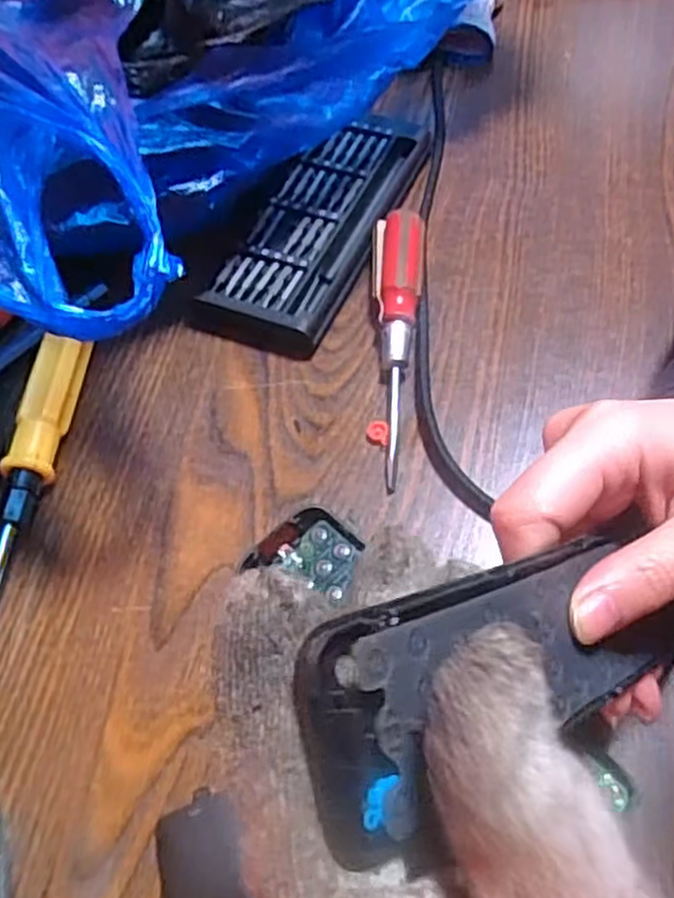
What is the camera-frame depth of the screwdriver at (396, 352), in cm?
34.3
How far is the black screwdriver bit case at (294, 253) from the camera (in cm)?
38.4
